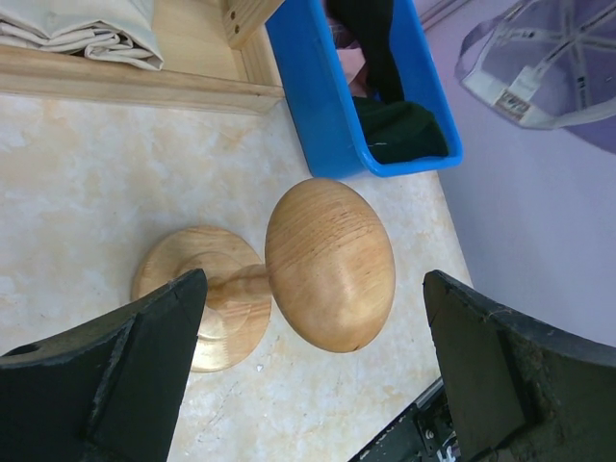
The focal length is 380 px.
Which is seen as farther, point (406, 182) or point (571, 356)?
point (406, 182)

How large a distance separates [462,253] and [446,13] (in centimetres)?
54.2

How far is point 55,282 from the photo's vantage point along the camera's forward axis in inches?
12.72

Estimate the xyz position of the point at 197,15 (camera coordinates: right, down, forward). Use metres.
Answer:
(-0.152, -0.285, 0.493)

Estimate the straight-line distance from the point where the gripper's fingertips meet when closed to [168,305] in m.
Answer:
0.058

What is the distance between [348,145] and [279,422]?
1.143 ft

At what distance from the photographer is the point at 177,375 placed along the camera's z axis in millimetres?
120

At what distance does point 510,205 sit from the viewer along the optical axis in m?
0.822

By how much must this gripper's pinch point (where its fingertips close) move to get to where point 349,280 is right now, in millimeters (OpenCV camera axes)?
(22, 11, 85)

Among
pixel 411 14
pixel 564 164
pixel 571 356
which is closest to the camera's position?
pixel 571 356

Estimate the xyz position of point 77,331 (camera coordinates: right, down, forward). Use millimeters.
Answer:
(-56, 24, 88)

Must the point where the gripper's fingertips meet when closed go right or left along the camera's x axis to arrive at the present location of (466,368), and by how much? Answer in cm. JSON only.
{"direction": "right", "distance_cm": 4.3}

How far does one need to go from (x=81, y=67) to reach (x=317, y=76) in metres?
0.279

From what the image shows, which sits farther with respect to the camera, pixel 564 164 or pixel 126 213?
pixel 564 164

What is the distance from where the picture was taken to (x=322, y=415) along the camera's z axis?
48.0 cm

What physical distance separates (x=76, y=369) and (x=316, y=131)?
1.631 ft

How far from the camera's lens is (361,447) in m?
0.511

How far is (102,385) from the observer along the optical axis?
7.8 cm

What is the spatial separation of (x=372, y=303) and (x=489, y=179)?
2.349ft

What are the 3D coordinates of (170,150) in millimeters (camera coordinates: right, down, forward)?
(-162, -92, 427)

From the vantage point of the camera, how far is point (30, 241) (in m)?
0.318

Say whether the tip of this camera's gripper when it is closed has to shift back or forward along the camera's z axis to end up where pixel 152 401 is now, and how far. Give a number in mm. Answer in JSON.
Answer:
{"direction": "back", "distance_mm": 48}

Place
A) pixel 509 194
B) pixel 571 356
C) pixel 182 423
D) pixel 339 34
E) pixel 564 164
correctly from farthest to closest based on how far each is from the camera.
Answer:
pixel 509 194 → pixel 564 164 → pixel 339 34 → pixel 182 423 → pixel 571 356

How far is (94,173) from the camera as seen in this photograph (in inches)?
14.43

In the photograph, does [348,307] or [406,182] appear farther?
[406,182]

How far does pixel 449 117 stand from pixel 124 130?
20.94 inches

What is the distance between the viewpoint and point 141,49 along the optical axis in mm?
349
